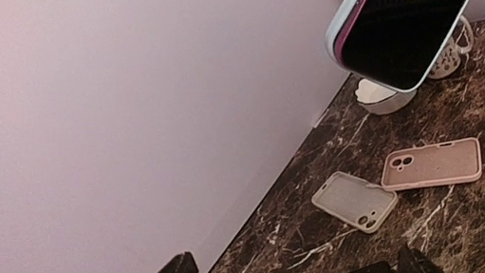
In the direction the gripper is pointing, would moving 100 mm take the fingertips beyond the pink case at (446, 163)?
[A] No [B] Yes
[A]
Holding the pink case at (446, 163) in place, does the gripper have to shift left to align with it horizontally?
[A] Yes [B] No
[B]
